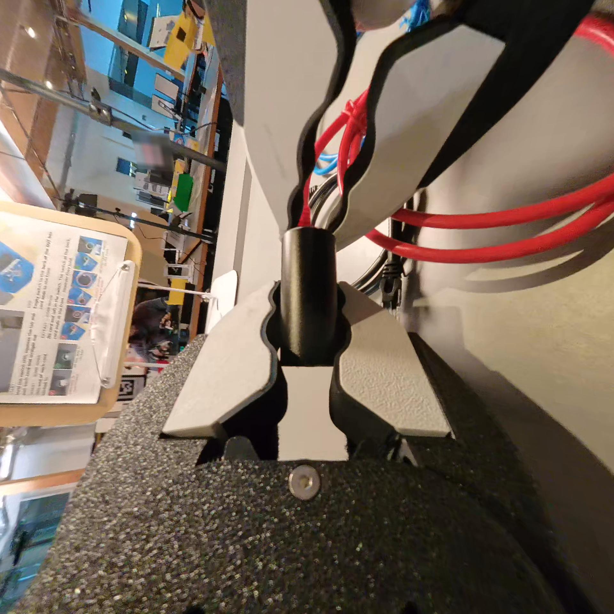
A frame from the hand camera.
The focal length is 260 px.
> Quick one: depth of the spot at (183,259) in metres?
roughly 2.05 metres
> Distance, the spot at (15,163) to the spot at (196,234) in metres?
roughly 3.94 metres
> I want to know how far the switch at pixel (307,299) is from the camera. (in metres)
roughly 0.09 metres
